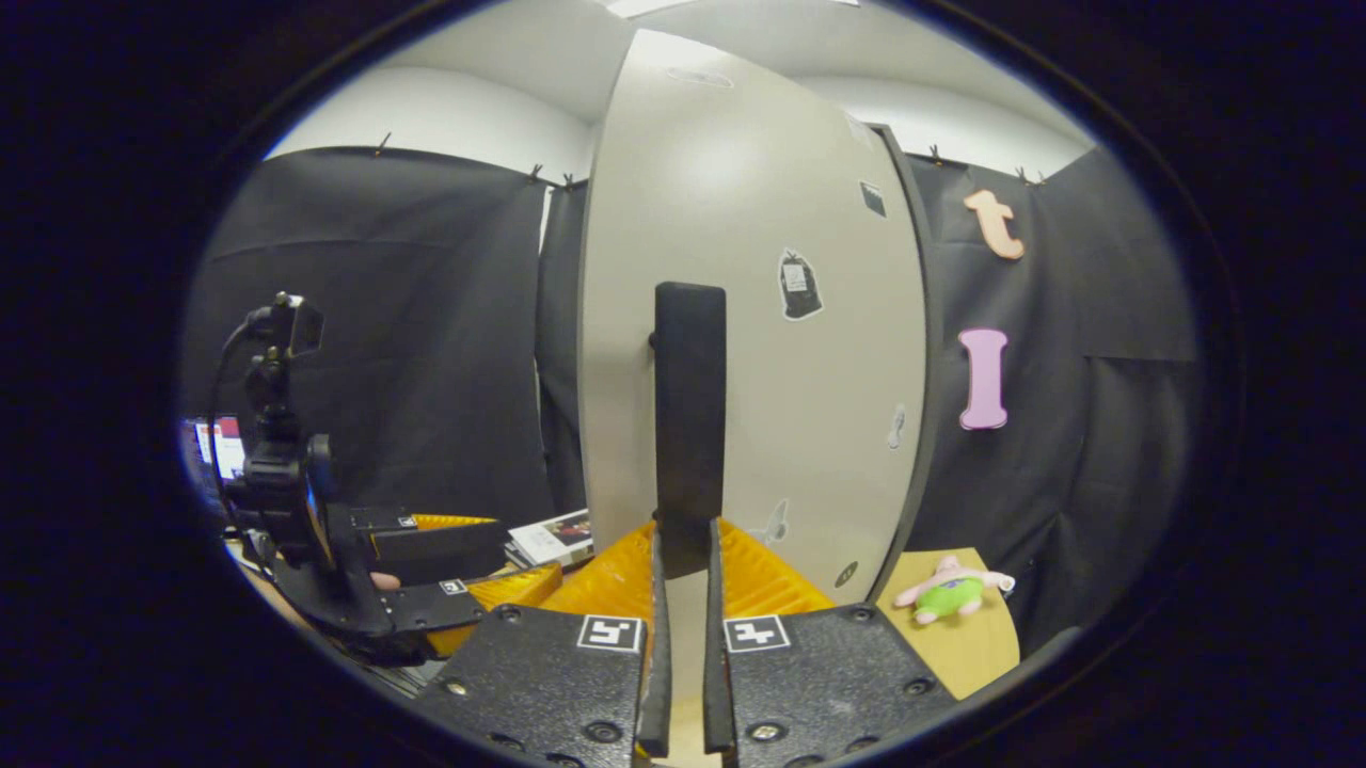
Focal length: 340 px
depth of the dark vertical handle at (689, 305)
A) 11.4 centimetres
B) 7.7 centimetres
A

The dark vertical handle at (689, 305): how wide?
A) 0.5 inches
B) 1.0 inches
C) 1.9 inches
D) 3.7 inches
B

